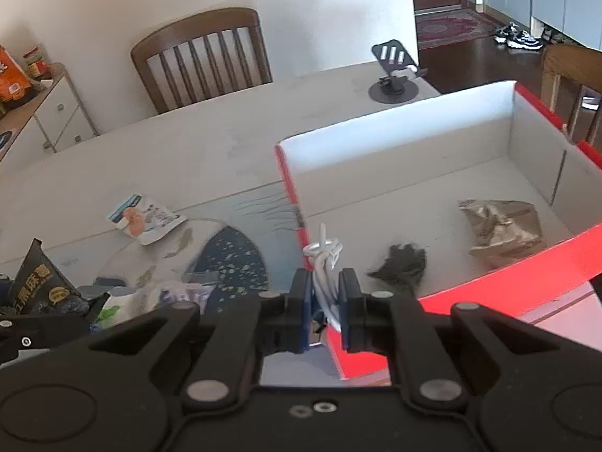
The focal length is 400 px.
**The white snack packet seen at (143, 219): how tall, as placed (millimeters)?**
19 mm

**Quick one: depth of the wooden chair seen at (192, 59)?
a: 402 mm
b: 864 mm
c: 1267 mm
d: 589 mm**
c

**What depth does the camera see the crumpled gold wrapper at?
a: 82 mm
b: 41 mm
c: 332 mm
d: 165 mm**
c

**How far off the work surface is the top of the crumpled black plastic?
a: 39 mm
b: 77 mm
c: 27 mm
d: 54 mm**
c

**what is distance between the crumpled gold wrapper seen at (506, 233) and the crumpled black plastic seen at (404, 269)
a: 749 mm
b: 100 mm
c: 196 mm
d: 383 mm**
b

